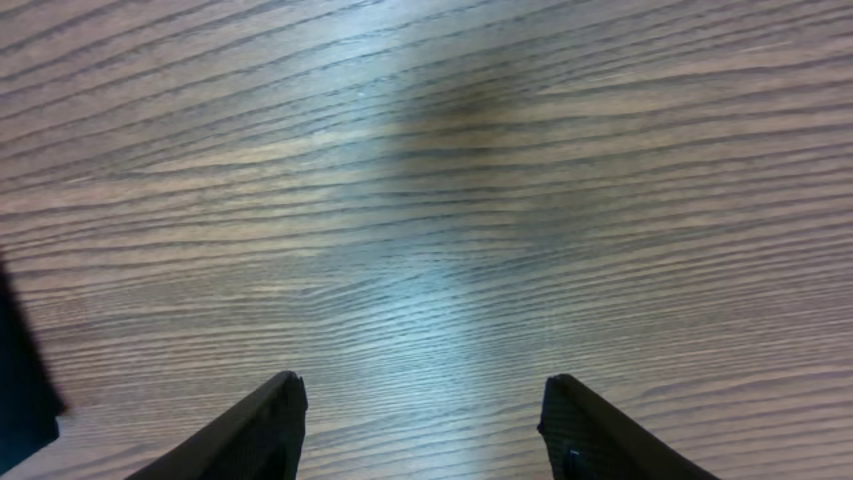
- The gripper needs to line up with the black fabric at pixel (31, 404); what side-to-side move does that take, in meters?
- Estimate: 0.222 m to the left.
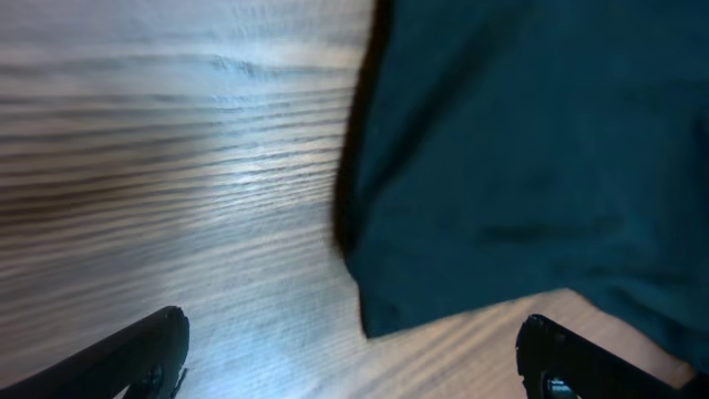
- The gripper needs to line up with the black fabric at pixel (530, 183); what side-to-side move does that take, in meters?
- Estimate: 0.111 m to the right.
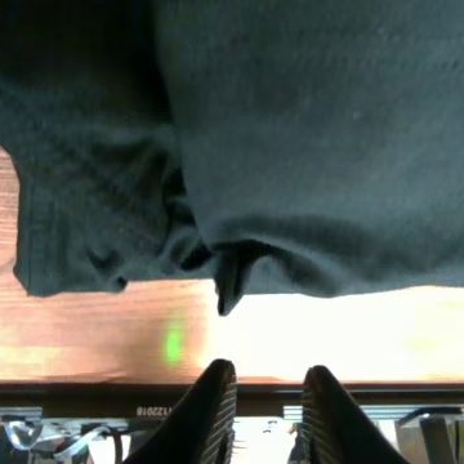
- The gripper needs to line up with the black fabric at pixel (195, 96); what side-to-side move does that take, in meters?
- Estimate: 0.018 m to the left.
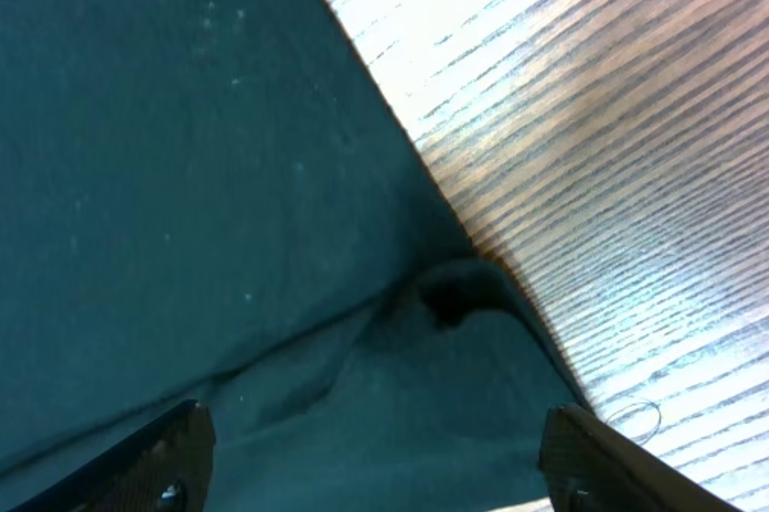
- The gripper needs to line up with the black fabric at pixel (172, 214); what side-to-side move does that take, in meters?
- Estimate: 0.089 m to the left.
